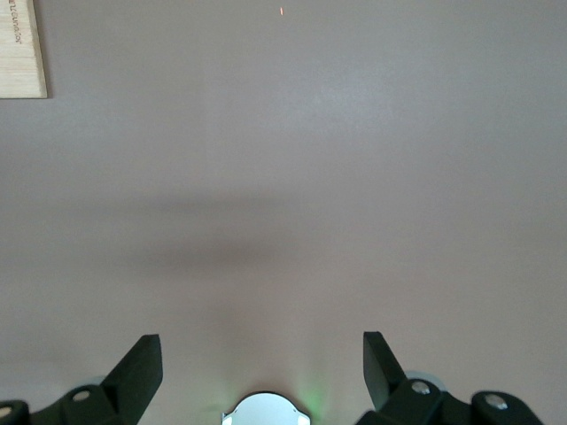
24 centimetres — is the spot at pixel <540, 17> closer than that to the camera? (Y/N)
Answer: N.
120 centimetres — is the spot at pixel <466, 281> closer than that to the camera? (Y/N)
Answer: Y.
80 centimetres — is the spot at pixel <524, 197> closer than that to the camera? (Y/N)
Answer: Y.
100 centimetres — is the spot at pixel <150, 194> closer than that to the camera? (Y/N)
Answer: Y.
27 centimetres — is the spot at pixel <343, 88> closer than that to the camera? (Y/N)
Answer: N.
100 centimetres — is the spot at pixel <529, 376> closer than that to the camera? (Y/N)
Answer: Y.
